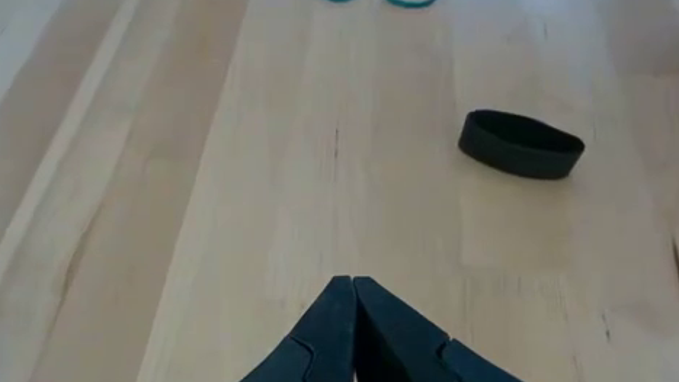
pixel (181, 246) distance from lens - 22.8 centimeters
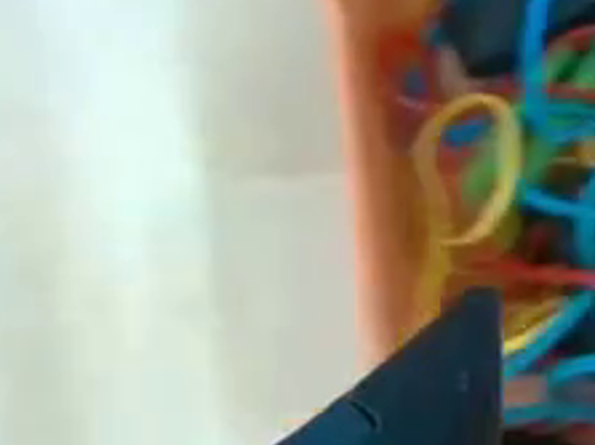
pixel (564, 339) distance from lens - 21.0 centimeters
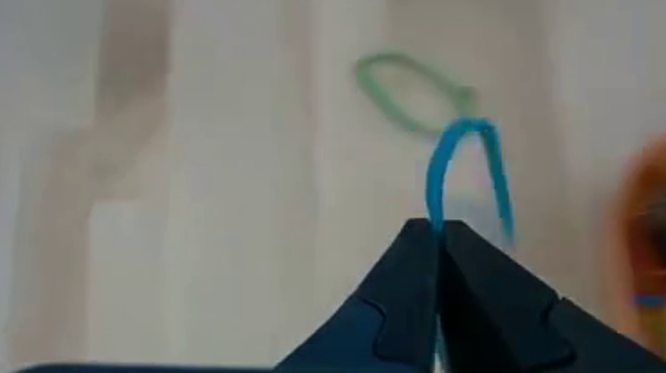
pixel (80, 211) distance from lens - 36.1 centimeters
